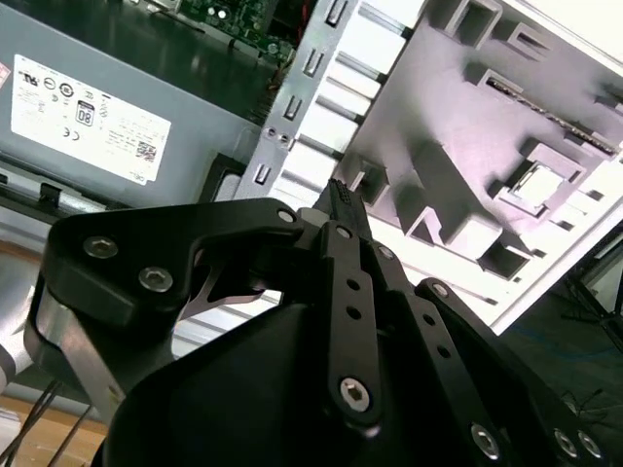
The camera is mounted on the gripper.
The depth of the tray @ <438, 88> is 33.0 centimeters.
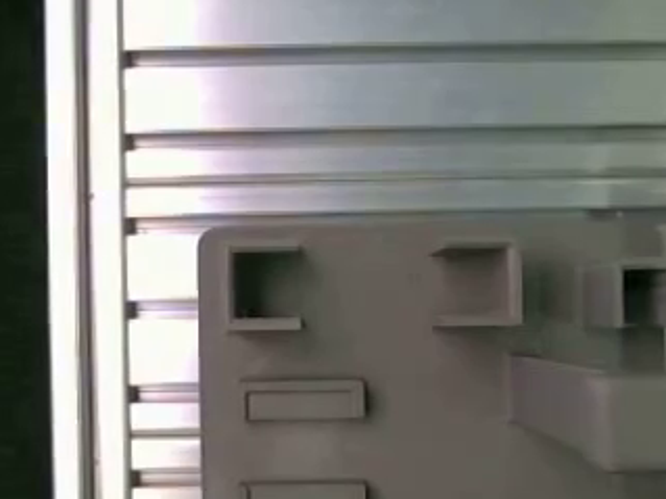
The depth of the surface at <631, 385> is 25.1 centimeters.
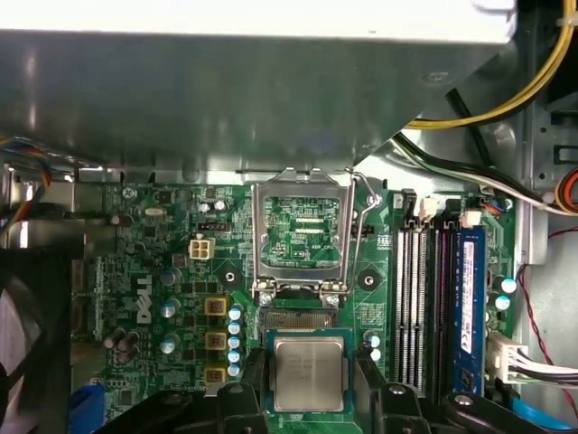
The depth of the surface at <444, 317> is 18.7 centimeters.
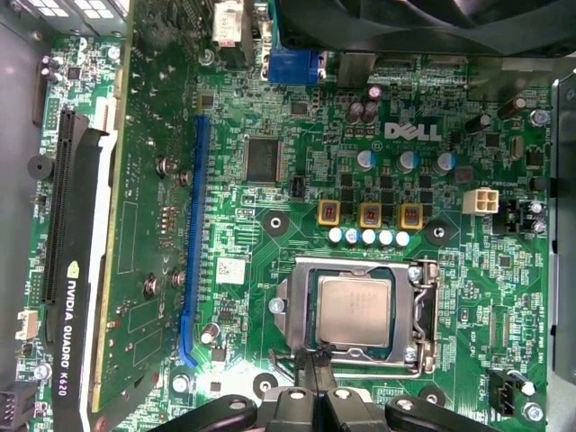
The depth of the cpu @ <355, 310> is 15.8 centimeters.
